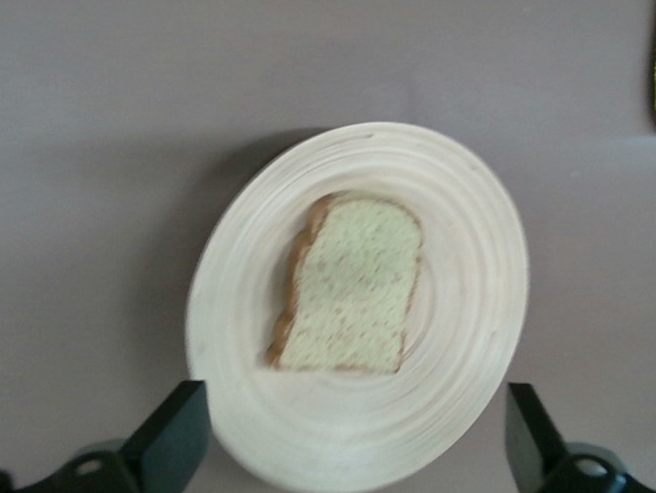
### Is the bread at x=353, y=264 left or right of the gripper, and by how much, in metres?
left by 0.018 m

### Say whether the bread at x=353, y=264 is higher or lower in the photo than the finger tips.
higher

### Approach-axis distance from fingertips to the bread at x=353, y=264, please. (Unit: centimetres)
23.9 cm

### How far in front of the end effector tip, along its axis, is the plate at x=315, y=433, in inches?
9.5 in

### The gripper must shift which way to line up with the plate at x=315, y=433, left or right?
left

